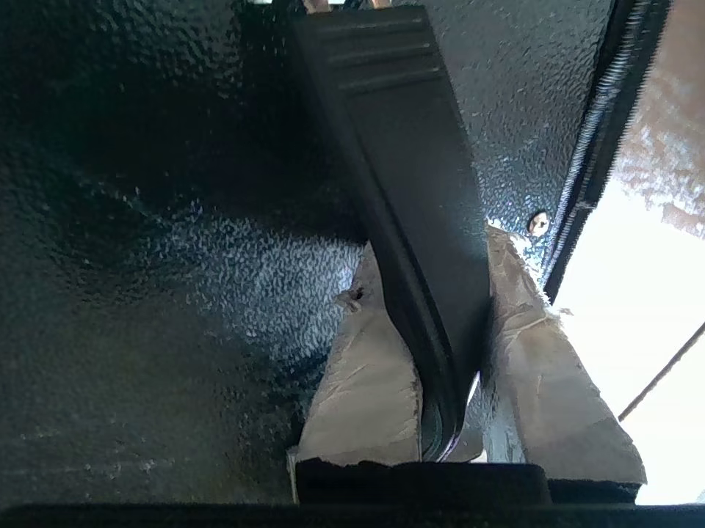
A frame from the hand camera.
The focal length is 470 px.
Find the distance between the surface at (691, 383) and the camera.
A. 78.1 cm
B. 153.8 cm
C. 596.6 cm
D. 302.9 cm
-> A.
What distance is the surface at (650, 81) from the camera at?
A. 35.7 cm
B. 72.5 cm
C. 103.4 cm
D. 50.9 cm
-> A.
Work out how far the surface at (663, 117) is from the camera's viewpoint.
A. 8.2 cm
B. 17.8 cm
C. 38.8 cm
D. 84.7 cm
-> C.
So how far is the surface at (650, 81) from the surface at (663, 117)?
A. 3.3 cm
B. 5.0 cm
-> B.
